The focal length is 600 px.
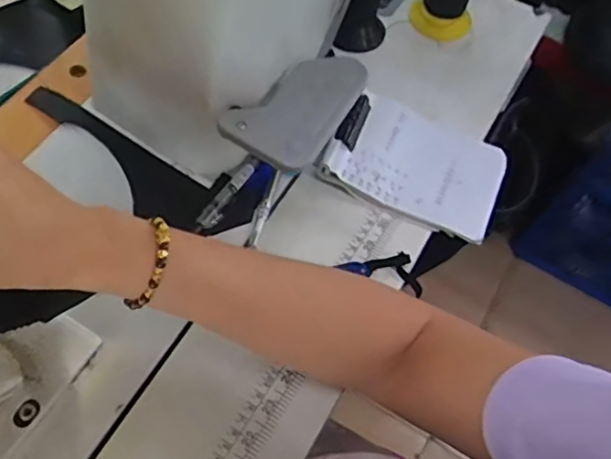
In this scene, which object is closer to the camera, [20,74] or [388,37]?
[20,74]

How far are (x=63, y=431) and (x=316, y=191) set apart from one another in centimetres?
27.0

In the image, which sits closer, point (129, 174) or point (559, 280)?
point (129, 174)

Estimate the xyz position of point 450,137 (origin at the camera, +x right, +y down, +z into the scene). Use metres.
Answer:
(0.130, -0.083, 0.555)

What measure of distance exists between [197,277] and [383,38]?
1.363 feet

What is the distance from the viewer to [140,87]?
0.439 metres

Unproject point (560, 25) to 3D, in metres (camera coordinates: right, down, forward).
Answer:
(0.311, -0.250, 0.772)

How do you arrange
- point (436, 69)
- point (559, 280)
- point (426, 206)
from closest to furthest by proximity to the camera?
point (426, 206) → point (436, 69) → point (559, 280)

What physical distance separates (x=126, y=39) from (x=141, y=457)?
27.8 cm

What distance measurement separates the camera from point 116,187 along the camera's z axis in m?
0.469

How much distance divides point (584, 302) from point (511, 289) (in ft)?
1.350

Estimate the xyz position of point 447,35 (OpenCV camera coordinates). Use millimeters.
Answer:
(153, -210, 671)

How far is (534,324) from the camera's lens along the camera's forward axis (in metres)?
1.525

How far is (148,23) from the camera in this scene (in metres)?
0.373

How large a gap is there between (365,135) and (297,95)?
0.121 m

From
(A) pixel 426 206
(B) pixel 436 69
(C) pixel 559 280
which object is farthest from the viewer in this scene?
(C) pixel 559 280

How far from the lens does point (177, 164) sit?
1.611 feet

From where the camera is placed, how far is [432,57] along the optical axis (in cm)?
60.9

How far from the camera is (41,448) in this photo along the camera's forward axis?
14.47 inches

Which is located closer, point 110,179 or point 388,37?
point 110,179

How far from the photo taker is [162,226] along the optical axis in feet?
1.008

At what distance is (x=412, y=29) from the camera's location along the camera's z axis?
0.649 metres

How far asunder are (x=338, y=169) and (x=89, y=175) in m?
0.208
